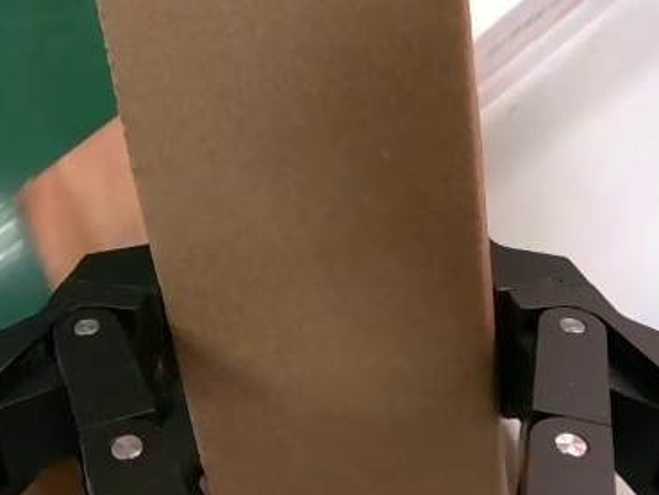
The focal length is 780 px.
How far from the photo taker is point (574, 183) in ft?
2.035

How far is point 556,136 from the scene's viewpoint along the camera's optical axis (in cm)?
62.5

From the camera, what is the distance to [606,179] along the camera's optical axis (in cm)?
61.5

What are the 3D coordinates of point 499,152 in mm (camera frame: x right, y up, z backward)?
(134, 76, -633)

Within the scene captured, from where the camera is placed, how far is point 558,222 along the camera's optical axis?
621mm

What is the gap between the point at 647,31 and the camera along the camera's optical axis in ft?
2.006

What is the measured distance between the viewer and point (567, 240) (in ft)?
2.028

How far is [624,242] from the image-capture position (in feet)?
1.999

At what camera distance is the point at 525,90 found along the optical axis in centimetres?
63.1

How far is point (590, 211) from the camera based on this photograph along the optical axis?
0.617 metres

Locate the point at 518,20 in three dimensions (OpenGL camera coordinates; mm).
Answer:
(139, 168, -579)
